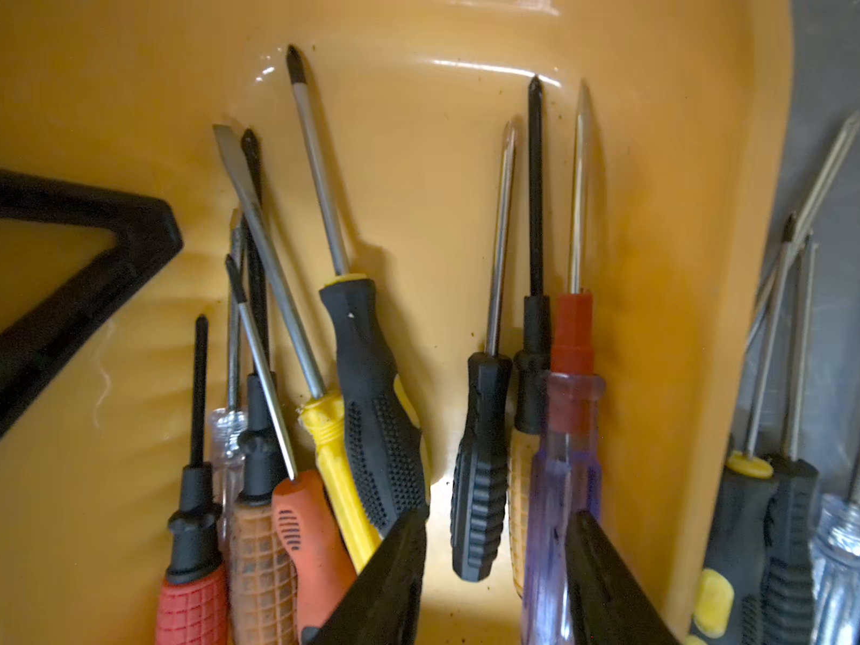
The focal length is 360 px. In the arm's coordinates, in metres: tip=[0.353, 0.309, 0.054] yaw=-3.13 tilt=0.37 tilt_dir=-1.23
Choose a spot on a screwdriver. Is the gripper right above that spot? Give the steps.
Screwdriver: pixel (480, 471)
Where the gripper would land: (493, 488)
Offset right in the picture ≈ -0.004 m
Offset up in the picture ≈ 0.005 m
Picture right, in the arm's axes = (cos(yaw), sin(yaw)) = (cos(-3.13), sin(-3.13)) = (-1.000, -0.012)
Picture up, in the arm's axes = (-sin(yaw), cos(yaw)) = (0.012, -1.000)
Move = offset right × picture right + offset up × picture up = -0.004 × (-1.000, -0.012) + 0.005 × (0.012, -1.000) = (0.004, -0.005) m
Goal = tip + move = (0.353, 0.309) + (0.004, -0.005) = (0.357, 0.304) m
Length of the move = √(0.004² + (-0.005)²) = 0.006 m
Lined up (within 0.02 m)? 0.006 < 0.02, so yes
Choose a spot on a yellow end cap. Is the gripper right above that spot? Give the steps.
Yellow end cap: pixel (712, 608)
Where the gripper would land: (493, 488)
Offset right in the picture ≈ 0.071 m
Offset up in the picture ≈ -0.037 m
Picture right, in the arm's axes = (cos(yaw), sin(yaw)) = (cos(-3.13), sin(-3.13)) = (-1.000, -0.012)
Picture up, in the arm's axes = (-sin(yaw), cos(yaw)) = (0.012, -1.000)
Move = offset right × picture right + offset up × picture up = 0.071 × (-1.000, -0.012) + (-0.037) × (0.012, -1.000) = (-0.071, 0.036) m
Goal = tip + move = (0.353, 0.309) + (-0.071, 0.036) = (0.282, 0.345) m
Length of the move = √((-0.071)² + 0.036²) = 0.080 m
Lined up (within 0.02 m)? 0.080 ≥ 0.02, so no
